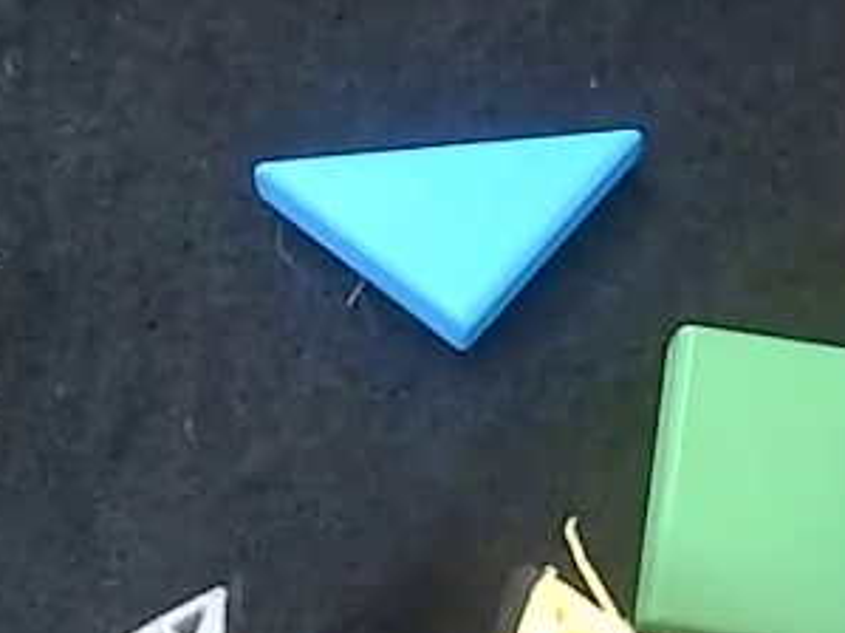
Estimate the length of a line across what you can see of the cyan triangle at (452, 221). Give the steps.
Actual span ~ 2.6 cm
Endpoints: (446, 146), (464, 349)
Apparent span = sqrt((464 - 446)**2 + (349 - 146)**2) = 204 px
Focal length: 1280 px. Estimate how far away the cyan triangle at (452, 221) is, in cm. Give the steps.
Depth = focal length * actual span / apparent span = 1280 * 2.6 / 204 = 16.3 cm
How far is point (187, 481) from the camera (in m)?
0.158
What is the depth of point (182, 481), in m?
0.158
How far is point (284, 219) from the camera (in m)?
0.166
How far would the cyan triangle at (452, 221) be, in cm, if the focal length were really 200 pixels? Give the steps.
Depth = focal length * actual span / apparent span = 200 * 2.6 / 204 = 2.5 cm
